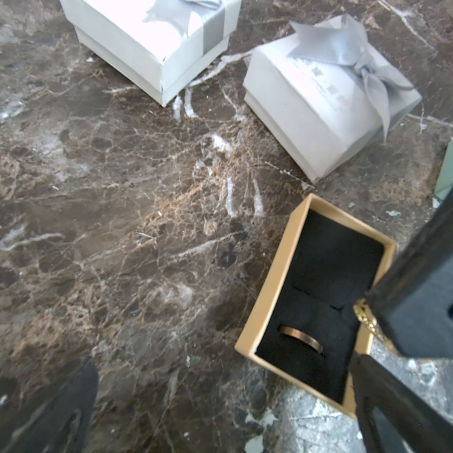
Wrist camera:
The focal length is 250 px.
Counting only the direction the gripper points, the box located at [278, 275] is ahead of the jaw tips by 3.1 cm.
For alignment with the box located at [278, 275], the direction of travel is right.
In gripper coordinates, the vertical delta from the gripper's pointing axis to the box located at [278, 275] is 1.6 cm up.
